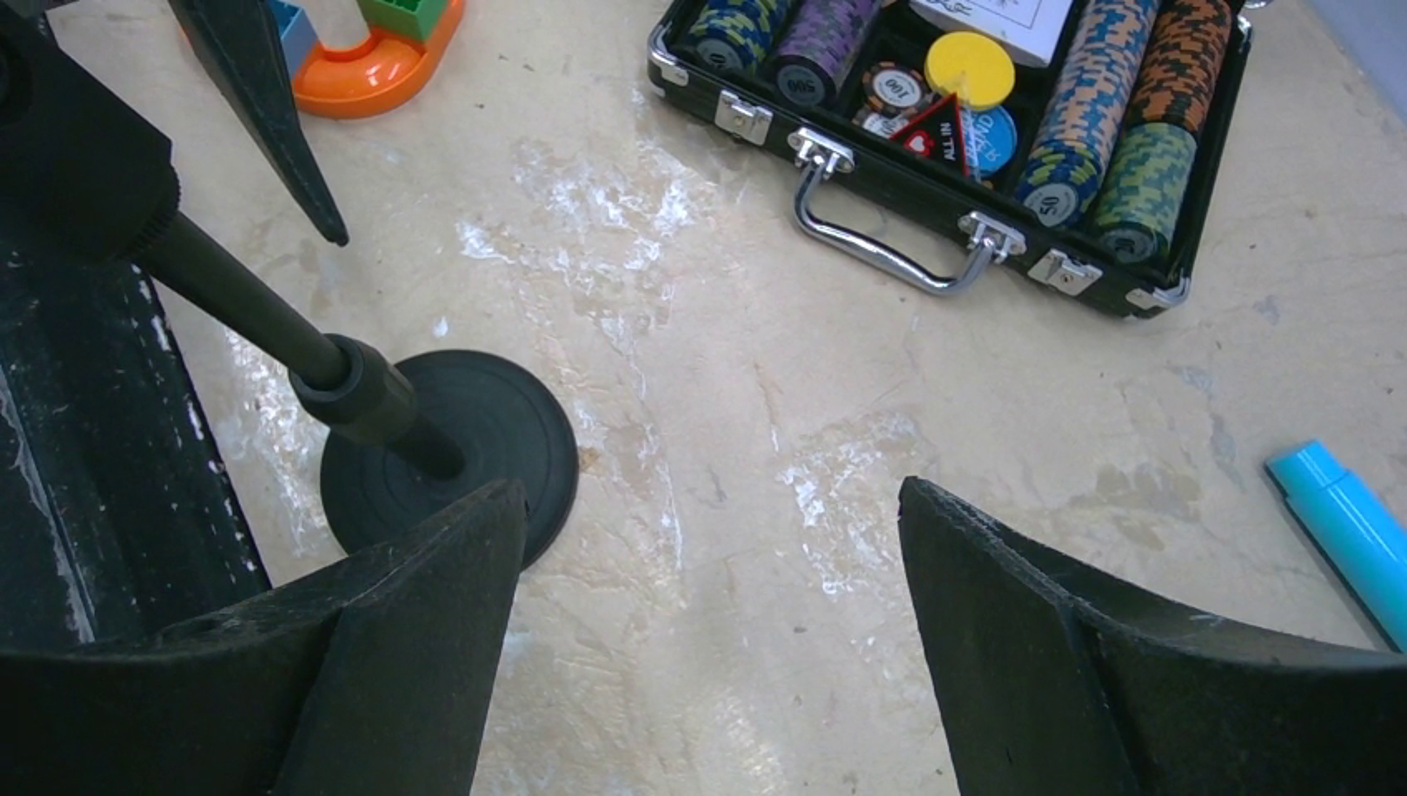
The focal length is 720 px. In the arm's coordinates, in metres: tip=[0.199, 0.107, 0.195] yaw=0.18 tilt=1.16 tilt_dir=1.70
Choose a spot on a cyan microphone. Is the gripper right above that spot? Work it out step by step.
Cyan microphone: pixel (1348, 534)
Going straight down, the gripper lands at: (660, 607)
Offset right in the image ≈ 0.335 m
Offset up in the image ≈ 0.035 m
Image right, in the arm's axes = (cos(yaw), sin(yaw)) = (cos(0.18), sin(0.18)) = (0.984, 0.179)
Image up, in the arm's axes = (-sin(yaw), cos(yaw)) = (-0.179, 0.984)
Move = offset right · image right + offset up · image up = 0.335 · (0.984, 0.179) + 0.035 · (-0.179, 0.984) = (0.323, 0.094) m
New position = tip + move = (0.199, 0.107) + (0.323, 0.094) = (0.522, 0.201) m
Length of the move = √(0.323² + 0.094²) = 0.336 m
Lined up (within 0.02 m)? 0.336 ≥ 0.02, so no
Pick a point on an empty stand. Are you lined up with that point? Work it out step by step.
Empty stand: pixel (447, 451)
Going straight down, the gripper lands at: (660, 607)
Offset right in the image ≈ -0.089 m
Offset up in the image ≈ 0.056 m
Image right, in the arm's axes = (cos(yaw), sin(yaw)) = (cos(0.18), sin(0.18)) = (0.984, 0.179)
Image up, in the arm's axes = (-sin(yaw), cos(yaw)) = (-0.179, 0.984)
Move = offset right · image right + offset up · image up = -0.089 · (0.984, 0.179) + 0.056 · (-0.179, 0.984) = (-0.098, 0.039) m
New position = tip + move = (0.199, 0.107) + (-0.098, 0.039) = (0.101, 0.146) m
Length of the move = √((-0.098)² + 0.039²) = 0.105 m
Lined up (within 0.02 m)? 0.105 ≥ 0.02, so no
